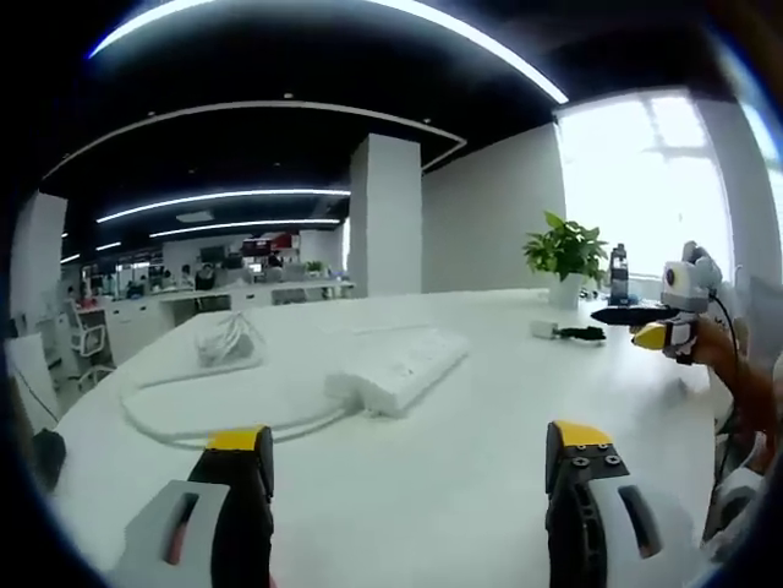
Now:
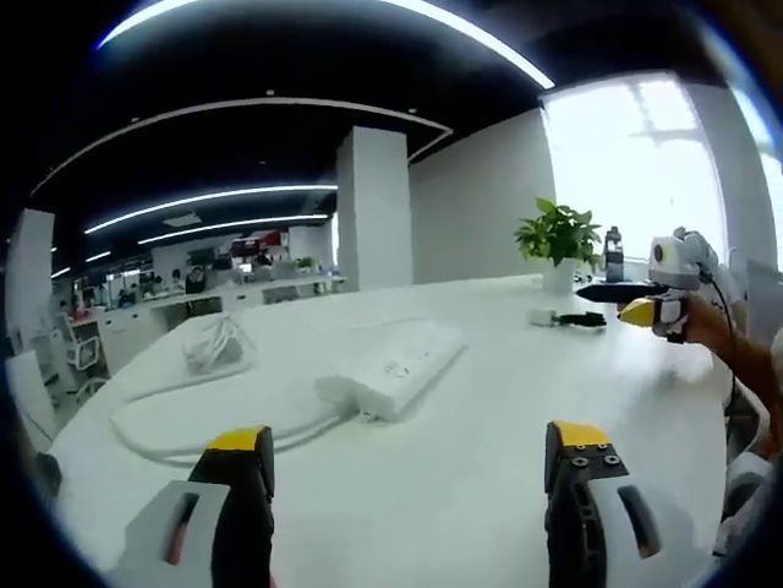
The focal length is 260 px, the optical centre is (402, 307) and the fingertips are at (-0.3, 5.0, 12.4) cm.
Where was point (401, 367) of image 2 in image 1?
[406, 368]
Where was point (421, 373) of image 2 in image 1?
[425, 374]
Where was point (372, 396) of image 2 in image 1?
[377, 393]
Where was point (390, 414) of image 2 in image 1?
[394, 411]
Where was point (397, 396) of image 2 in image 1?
[401, 394]
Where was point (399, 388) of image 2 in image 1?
[403, 388]
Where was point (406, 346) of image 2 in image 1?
[412, 349]
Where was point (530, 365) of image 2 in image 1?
[529, 373]
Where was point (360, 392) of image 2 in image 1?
[365, 389]
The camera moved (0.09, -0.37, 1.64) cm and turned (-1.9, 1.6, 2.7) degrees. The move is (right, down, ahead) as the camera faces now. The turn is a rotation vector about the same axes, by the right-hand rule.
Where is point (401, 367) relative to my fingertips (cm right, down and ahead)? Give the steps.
Same point in image 1: (406, 368)
Lens distortion: small
Corrected for the turn = (406, 368) rotated by (1.9, -1.6, -2.7) degrees = (401, 359)
Parallax in y = 359 − 367 = -8 px, too small to triangulate
Depth ≈ 24.5 cm
Right of the camera = (x − centre x) × depth / focal length = (401 − 402) × 24.5 / 260 = -0.1 cm
Down from the camera = (y − centre y) × depth / focal length = (367 − 307) × 24.5 / 260 = 5.7 cm
From the fingertips = (right, down, depth) − fingertips = (-0.1, 5.7, 24.5) − (-0.3, 5.0, 12.4) = (0.2, 0.7, 12.1) cm
If I closed now, would that point be between the fingertips? no
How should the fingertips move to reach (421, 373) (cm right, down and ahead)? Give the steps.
Same point in image 1: (425, 374)
Lens distortion: small
Corrected for the turn = (425, 374) rotated by (1.9, -1.6, -2.7) degrees = (420, 364)
Parallax in y = 364 − 373 = -9 px, too small to triangulate
Depth ≈ 24.7 cm
Right of the camera = (x − centre x) × depth / focal length = (421 − 402) × 24.7 / 260 = 1.8 cm
Down from the camera = (y − centre y) × depth / focal length = (373 − 307) × 24.7 / 260 = 6.3 cm
From the fingertips = (right, down, depth) − fingertips = (1.8, 6.3, 24.7) − (-0.3, 5.0, 12.4) = (2.1, 1.3, 12.3) cm
If I closed now, would that point be between the fingertips? no
